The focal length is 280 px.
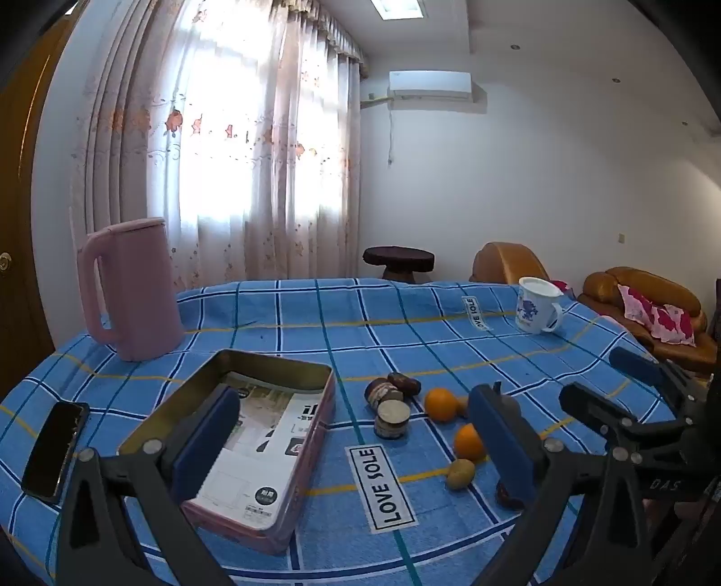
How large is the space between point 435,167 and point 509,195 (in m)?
0.758

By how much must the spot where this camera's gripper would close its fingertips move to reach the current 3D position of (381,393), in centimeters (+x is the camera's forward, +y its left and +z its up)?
(15.0, -3.0, -5.5)

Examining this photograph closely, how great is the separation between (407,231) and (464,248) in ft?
1.923

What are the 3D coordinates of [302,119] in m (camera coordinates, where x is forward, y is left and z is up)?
(1.529, 0.340, 1.280)

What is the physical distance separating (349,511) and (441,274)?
2608mm

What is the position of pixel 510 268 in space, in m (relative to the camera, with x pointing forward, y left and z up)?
(1.319, -0.860, 0.219)

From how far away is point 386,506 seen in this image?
0.585 feet

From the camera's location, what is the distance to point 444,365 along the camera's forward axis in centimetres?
38.2

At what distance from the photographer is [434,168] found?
7.555ft

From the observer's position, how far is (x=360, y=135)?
2254 mm

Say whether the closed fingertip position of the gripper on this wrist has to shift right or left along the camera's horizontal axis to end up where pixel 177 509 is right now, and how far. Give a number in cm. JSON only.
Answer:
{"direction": "left", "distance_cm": 4.1}

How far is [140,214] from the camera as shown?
747 millimetres

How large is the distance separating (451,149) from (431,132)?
253mm

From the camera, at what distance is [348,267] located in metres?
2.551

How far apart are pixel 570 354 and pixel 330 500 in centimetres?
48.4

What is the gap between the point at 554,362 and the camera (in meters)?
0.374

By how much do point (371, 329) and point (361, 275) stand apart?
228.6cm

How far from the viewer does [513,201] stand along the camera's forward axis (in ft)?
7.010

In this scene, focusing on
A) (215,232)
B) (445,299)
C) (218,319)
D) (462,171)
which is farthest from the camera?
(462,171)

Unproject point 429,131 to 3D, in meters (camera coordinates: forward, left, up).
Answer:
(2.181, -0.739, 1.703)

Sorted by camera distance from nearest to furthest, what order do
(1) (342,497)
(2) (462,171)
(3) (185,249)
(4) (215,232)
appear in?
(1) (342,497), (3) (185,249), (4) (215,232), (2) (462,171)

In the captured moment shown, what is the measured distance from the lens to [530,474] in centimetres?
5.5

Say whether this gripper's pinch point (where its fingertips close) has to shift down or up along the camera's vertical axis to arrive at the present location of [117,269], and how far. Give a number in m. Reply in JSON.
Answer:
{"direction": "up", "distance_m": 0.092}

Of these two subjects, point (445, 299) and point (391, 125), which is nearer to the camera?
point (445, 299)

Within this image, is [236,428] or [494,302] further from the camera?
[494,302]

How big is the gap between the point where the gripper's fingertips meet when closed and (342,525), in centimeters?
13.3

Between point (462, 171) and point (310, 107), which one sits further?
point (462, 171)
